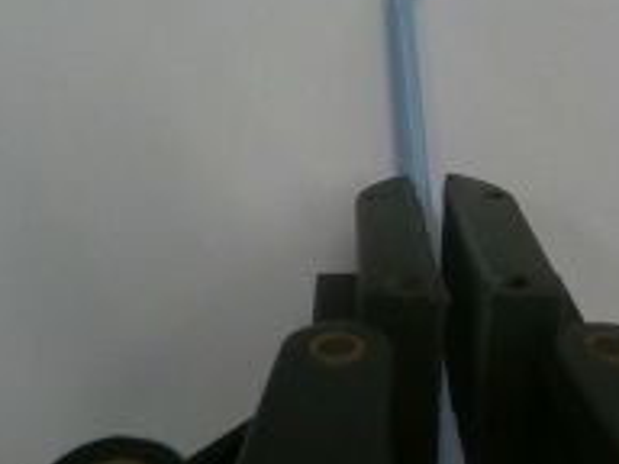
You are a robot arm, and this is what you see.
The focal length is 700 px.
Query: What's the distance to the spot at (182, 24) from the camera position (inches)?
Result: 5.0 inches from the camera.
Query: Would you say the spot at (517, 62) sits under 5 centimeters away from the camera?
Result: no
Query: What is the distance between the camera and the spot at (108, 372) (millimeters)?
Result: The spot at (108, 372) sits about 112 millimeters away.
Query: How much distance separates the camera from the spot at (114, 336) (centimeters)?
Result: About 11.3 centimeters.
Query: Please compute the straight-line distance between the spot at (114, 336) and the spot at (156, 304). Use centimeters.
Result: The distance is about 0.8 centimeters.
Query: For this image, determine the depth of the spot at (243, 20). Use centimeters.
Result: It's 12.6 centimeters away.
